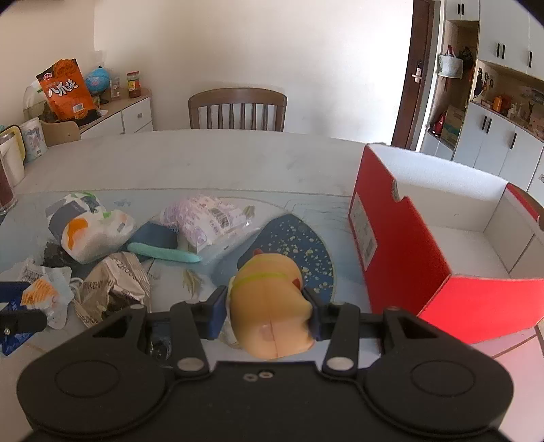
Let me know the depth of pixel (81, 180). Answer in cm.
39.8 centimeters
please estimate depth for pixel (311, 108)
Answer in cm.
111.4 centimeters
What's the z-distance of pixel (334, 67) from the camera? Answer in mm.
971 millimeters
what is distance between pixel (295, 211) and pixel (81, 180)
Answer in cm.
41.7 centimeters
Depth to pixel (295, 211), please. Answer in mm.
341 millimeters
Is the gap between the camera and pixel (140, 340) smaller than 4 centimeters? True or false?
False
